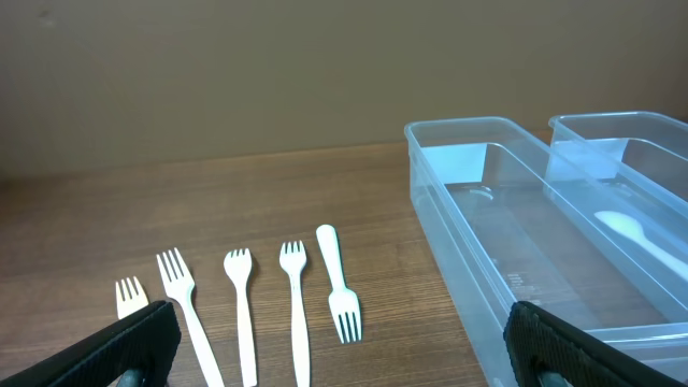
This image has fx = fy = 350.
**Question:** Report fingertip-to-white spoon range. I need it in cm. Use a full sentence.
**Answer:** From the fingertips, the distance to the white spoon comes to 34.6 centimetres.

**Question:** How much more must the gripper move forward for its fingers to be level with the white fork located at (x=177, y=281), in cm? Use a full sentence.
**Answer:** In the pointing direction, the distance still to close between the jaws and the white fork located at (x=177, y=281) is 20.9 centimetres.

**Question:** Do I correct left or right to get aligned with the white fork located at (x=177, y=281)? Use a full sentence.
**Answer:** Aligning the TCP with the white fork located at (x=177, y=281) requires a shift to the left.

